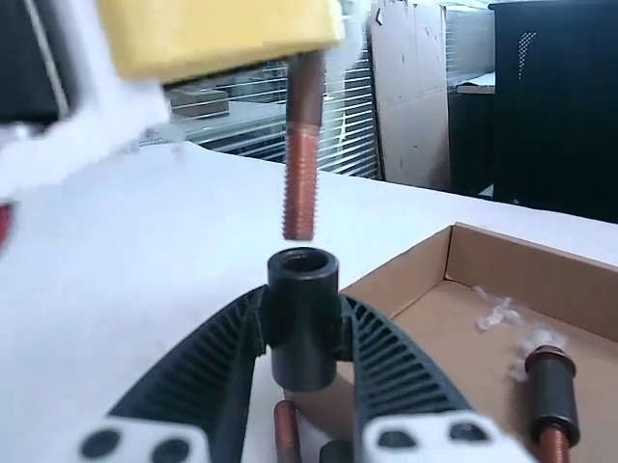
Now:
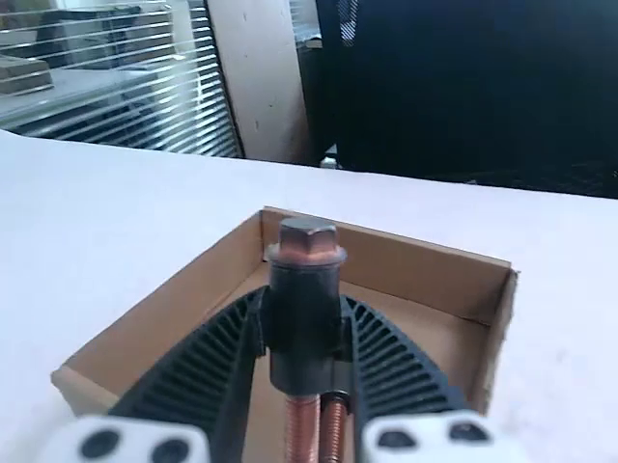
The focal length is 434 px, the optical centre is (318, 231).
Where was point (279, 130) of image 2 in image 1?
[420, 170]
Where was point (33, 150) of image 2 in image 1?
[214, 164]
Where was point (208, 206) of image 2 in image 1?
[374, 224]
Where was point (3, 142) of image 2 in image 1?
[191, 153]
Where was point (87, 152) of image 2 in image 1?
[259, 169]
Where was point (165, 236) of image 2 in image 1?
[336, 246]
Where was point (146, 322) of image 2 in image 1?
hidden
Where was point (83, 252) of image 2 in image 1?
[263, 250]
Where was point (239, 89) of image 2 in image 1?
[390, 127]
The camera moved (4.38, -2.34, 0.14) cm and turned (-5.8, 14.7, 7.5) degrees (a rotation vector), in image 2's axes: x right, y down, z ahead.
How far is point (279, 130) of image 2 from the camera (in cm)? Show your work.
Match in image 1: (420, 170)
Lens distortion: small
Corrected for the turn = (420, 170) rotated by (5.8, -14.7, -7.5) degrees = (296, 121)
Shift in x = 296 - 279 = 17 px
Pixels from centre = 296 - 318 = -22 px
Depth = (focal length * move right - pixels from centre * move ahead) / shift = (434 * 4.38 - (-22) * 0.14) / 17 = (1900.92 - (-3.08)) / 17 = 1904 / 17 = 112.0 cm
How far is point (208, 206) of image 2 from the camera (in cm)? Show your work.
Match in image 1: (374, 224)
Lens distortion: small
Corrected for the turn = (374, 224) rotated by (5.8, -14.7, -7.5) degrees = (258, 180)
Shift in x = 258 - 208 = 50 px
Pixels from centre = 258 - 318 = -60 px
Depth = (focal length * move right - pixels from centre * move ahead) / shift = (434 * 4.38 - (-60) * 0.14) / 50 = (1900.92 - (-8.4)) / 50 = 1909.32 / 50 = 38.2 cm
